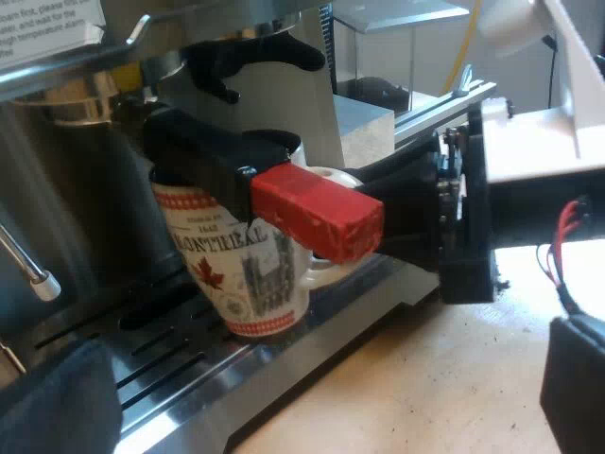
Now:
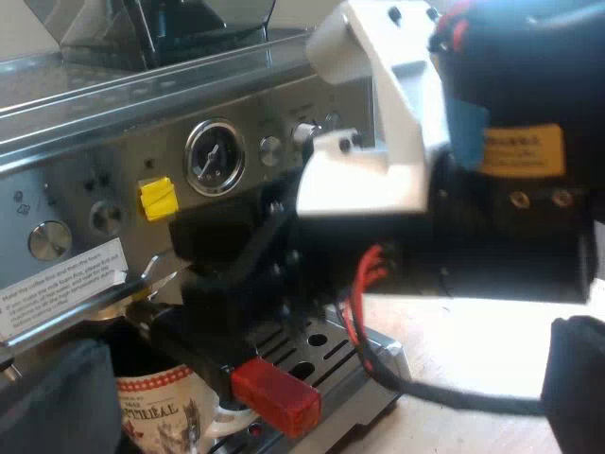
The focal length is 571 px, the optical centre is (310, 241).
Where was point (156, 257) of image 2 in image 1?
[148, 17]
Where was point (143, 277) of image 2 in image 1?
[129, 44]
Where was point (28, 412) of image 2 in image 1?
on the gripper
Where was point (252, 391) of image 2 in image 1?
[282, 199]
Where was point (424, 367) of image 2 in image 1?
hidden
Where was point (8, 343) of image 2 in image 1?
out of view
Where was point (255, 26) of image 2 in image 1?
out of view
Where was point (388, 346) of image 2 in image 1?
hidden
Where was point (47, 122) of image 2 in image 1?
out of view
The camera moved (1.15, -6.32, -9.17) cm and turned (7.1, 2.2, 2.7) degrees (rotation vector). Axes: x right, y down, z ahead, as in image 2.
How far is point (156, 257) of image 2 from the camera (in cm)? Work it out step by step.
Match in image 1: (148, 17)
Lens distortion: small
With the camera's turn undone = (148, 17) rotated by (-7.1, -2.2, -2.7) degrees = (122, 101)
Disparity in y = 101 - 257 = -156 px
Pixels from centre = 101 - 241 = -140 px
Depth = (focal length * move down - pixels from centre * move ahead) / disparity = (571 * (-6.32) - (-140) * (-9.17)) / (-156) = (-3608.72 - 1283.8) / (-156) = -4892.52 / (-156) = 31.4 cm
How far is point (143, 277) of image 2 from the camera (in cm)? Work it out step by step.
Match in image 1: (129, 44)
Lens distortion: small
With the camera's turn undone = (129, 44) rotated by (-7.1, -2.2, -2.7) degrees = (104, 127)
Disparity in y = 127 - 277 = -150 px
Pixels from centre = 127 - 241 = -114 px
Depth = (focal length * move down - pixels from centre * move ahead) / disparity = (571 * (-6.32) - (-114) * (-9.17)) / (-150) = (-3608.72 - 1045.38) / (-150) = -4654.1 / (-150) = 31.0 cm
